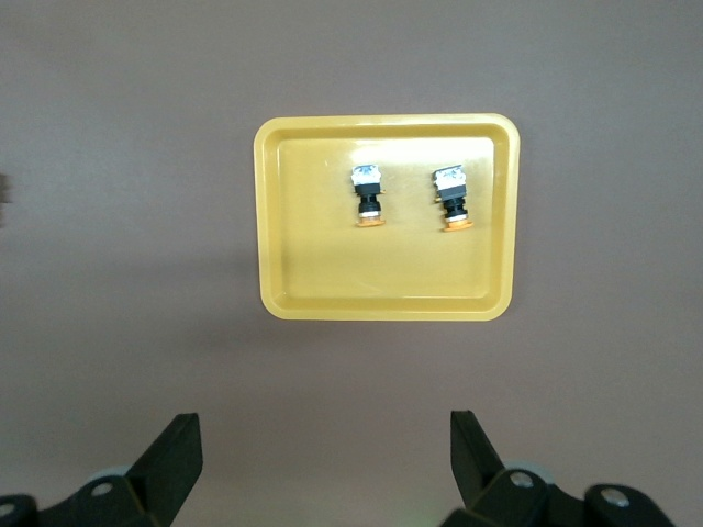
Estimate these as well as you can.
Question: How far off is the spot at <513, 211> from whoever took this picture? [inches] Number only.
Answer: 21.1

Question: The spot at <86, 459> closer than the spot at <684, 295>? Answer yes or no.
Answer: No

Question: quick q: the spot at <350, 288> under 11 inches from the cam? Answer yes or no.
Answer: No

Question: Say the depth of the spot at <168, 328>. [inches] Number only.
Answer: 24.5

Question: Of the two, the spot at <515, 51> and the spot at <431, 374>, which one is farther back?
Answer: spot at <431, 374>

